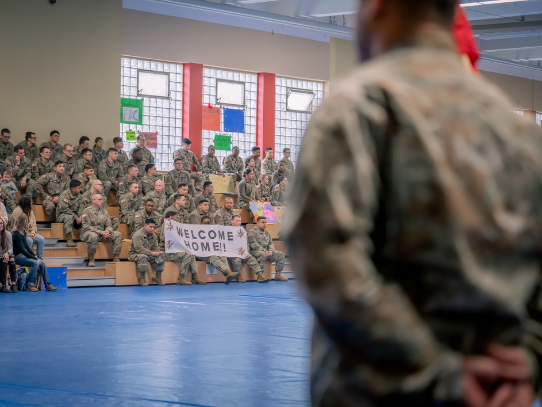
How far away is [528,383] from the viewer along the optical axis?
46.1 inches

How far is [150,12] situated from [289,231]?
19260mm

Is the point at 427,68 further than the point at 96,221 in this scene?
No

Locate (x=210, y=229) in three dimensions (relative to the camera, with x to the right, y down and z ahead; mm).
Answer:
(-1340, 574, 15192)

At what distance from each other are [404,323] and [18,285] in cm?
1228

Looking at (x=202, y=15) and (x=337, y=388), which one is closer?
(x=337, y=388)

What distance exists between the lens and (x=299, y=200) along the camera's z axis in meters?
1.09

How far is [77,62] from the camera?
704 inches

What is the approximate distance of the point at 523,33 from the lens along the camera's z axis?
19.4 m

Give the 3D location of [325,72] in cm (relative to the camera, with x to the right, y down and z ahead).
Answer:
(179, -429, 2244)

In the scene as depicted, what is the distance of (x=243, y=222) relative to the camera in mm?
17307

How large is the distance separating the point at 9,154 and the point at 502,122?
16.0m

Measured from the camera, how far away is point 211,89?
20.7 metres

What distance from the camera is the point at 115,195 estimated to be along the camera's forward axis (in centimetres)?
1653

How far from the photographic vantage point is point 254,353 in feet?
20.6

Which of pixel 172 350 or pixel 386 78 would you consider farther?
pixel 172 350

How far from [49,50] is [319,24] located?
24.8 ft

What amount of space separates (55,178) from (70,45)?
14.2 feet

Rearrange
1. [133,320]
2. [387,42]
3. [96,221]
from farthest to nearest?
[96,221] → [133,320] → [387,42]

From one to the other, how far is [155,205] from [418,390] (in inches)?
583

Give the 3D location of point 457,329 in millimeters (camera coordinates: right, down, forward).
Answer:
(313, 211, 1150)

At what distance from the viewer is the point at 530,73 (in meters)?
26.0

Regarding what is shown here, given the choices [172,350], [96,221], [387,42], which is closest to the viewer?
[387,42]
